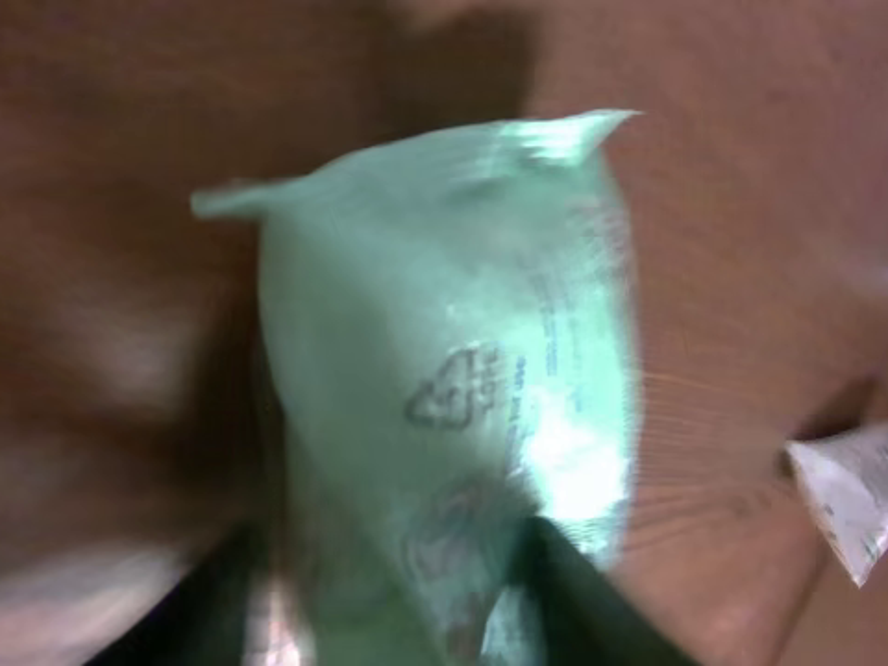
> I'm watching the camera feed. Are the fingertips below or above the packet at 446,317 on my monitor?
below
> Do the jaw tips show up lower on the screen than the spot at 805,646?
no
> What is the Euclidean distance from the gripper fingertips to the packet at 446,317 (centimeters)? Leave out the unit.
4.0
